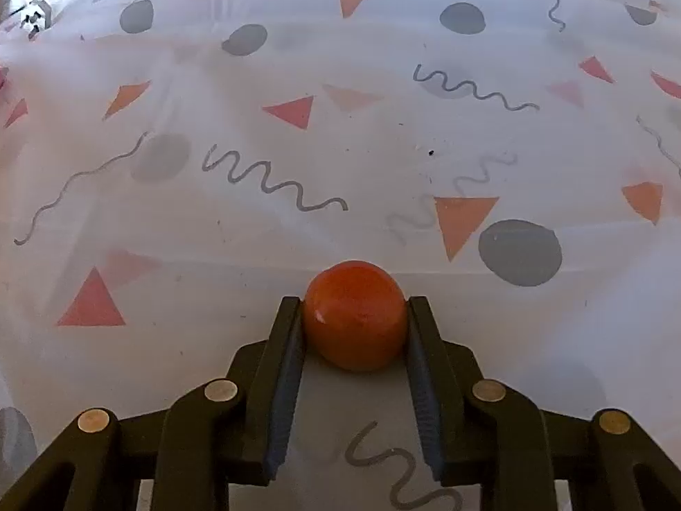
depth of the red fruit
A. 68 millimetres B. 44 millimetres C. 104 millimetres D. 159 millimetres
Answer:
C
Could you tell me the width of the red fruit?
A. 27 millimetres B. 14 millimetres C. 53 millimetres D. 7 millimetres
Answer:
A
